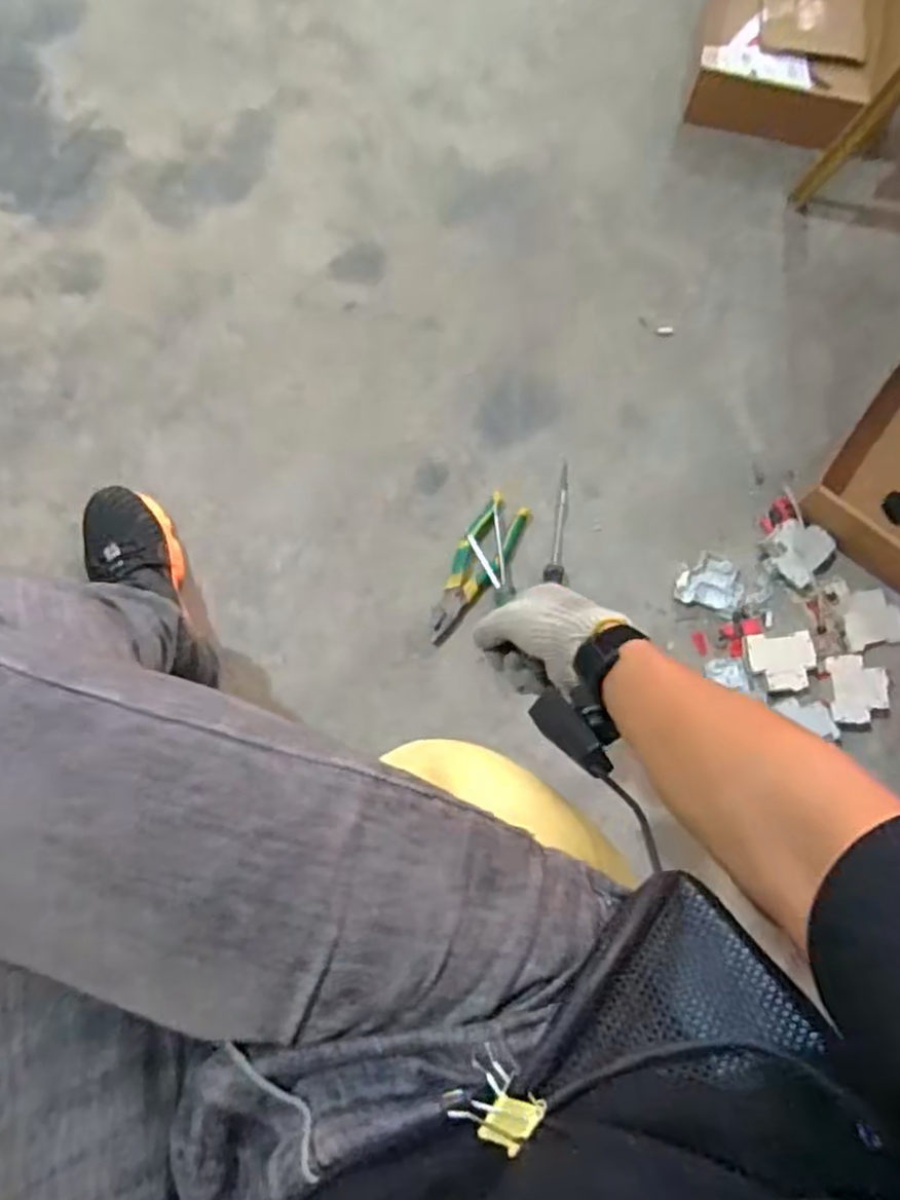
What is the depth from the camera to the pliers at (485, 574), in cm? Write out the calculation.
Edges: (497, 492), (443, 645)
Actual span parallel to the image plane ≈ 19.7 cm
Span in the image = √((497 - 443)² + (645 - 492)²) = 162 px
Focal length ≈ 740 px
Distance from the camera = focal length × actual span / span in the image = 740 × 19.7 / 162 = 90.0 cm
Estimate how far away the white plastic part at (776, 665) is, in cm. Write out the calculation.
Edges: (746, 662), (817, 662)
Actual span parallel to the image plane ≈ 8.4 cm
Span in the image = 817 - 746 = 71 px
Distance from the camera = focal length × actual span / span in the image = 740 × 8.4 / 71 = 87.5 cm
